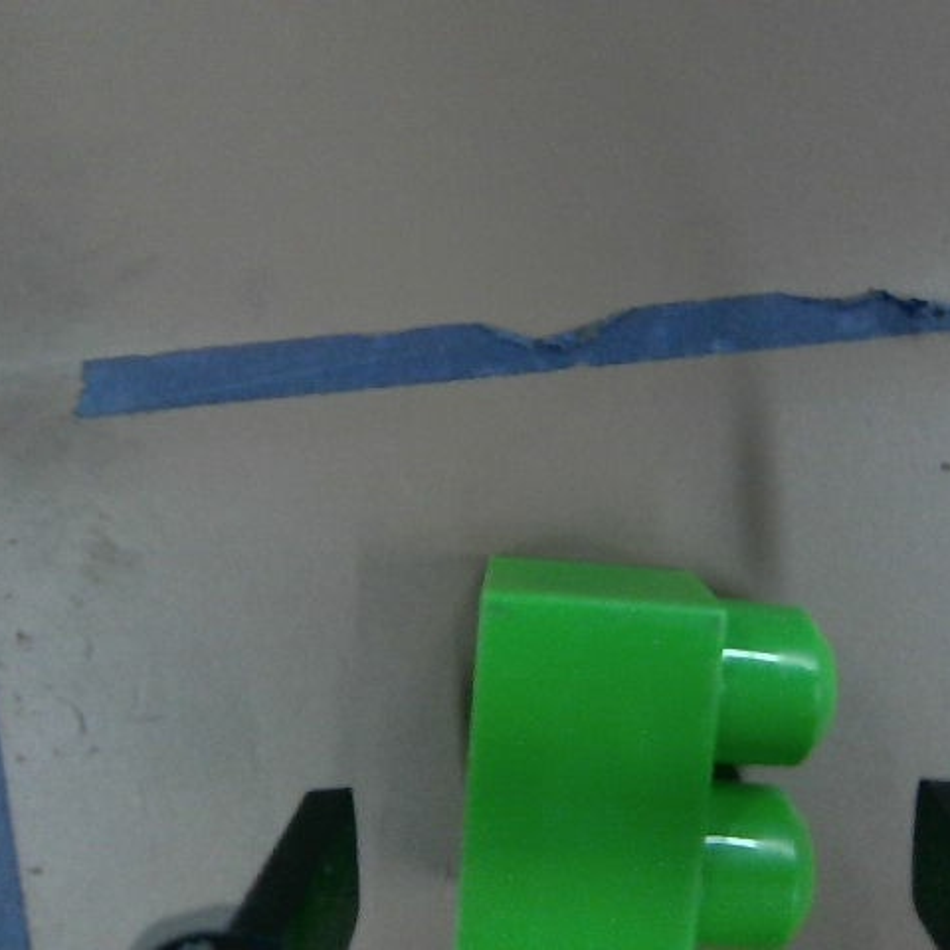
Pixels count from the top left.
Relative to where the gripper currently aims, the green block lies 0.002 m left and 0.030 m up.
